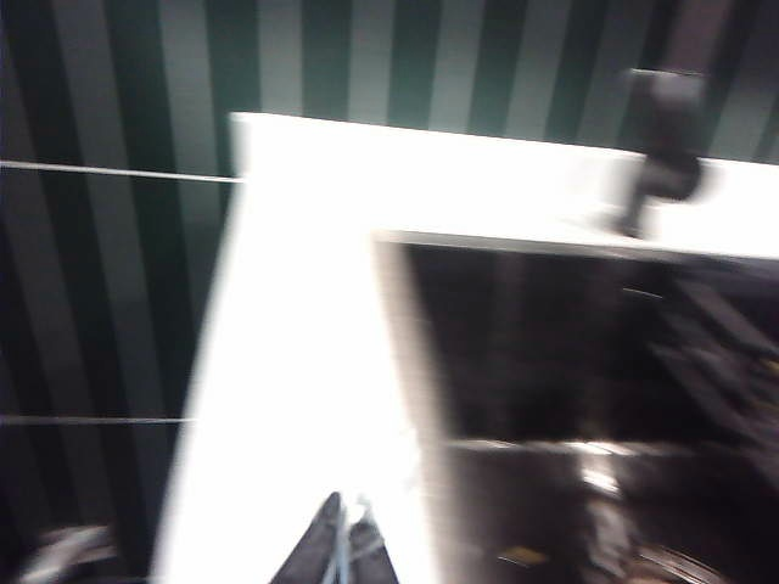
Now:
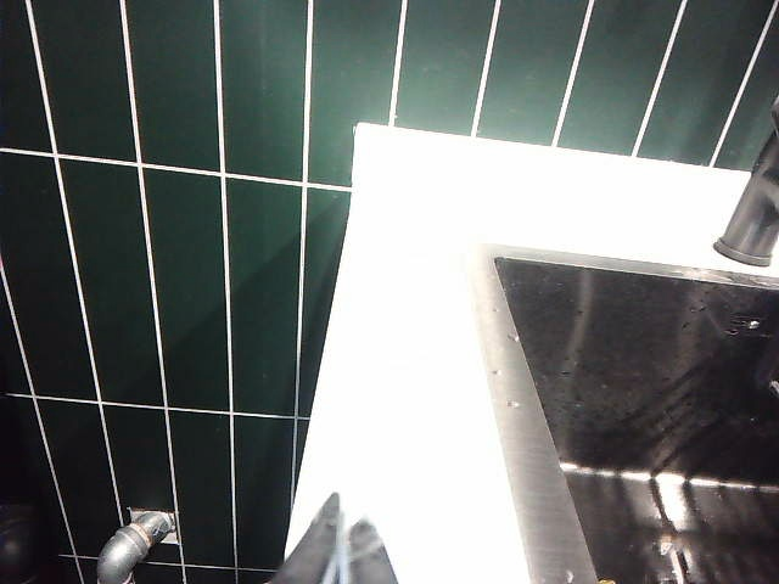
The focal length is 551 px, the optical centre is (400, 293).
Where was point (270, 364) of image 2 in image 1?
[172, 368]
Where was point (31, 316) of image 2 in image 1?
out of view
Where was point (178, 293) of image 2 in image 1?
[61, 300]
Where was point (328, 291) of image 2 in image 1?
hidden
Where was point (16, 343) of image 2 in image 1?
out of view
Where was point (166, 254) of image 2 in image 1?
[43, 259]
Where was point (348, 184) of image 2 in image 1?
[238, 175]
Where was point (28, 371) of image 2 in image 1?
out of view
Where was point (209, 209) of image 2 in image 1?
[88, 208]
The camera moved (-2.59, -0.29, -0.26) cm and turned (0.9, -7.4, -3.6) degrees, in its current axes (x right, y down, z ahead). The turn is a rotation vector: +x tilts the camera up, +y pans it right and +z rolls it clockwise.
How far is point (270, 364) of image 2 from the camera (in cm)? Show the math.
In image 1: (172, 368)
Lens distortion: small
Corrected for the turn = (172, 368) rotated by (-0.9, 7.4, 3.6) degrees = (247, 362)
Shift in x = 247 − 270 = -23 px
Pixels from centre = 247 − 400 = -153 px
Depth = (focal length × move right − pixels from centre × move ahead) ÷ shift = (551 × (-2.59) − (-153) × (-0.26)) ÷ (-23) = (-1427.09 − 39.78) ÷ (-23) = -1466.87 ÷ (-23) = 63.8 cm
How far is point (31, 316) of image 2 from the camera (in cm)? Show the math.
In image 1: out of view, so can't triangulate
Estimated depth ≈ 61.0 cm
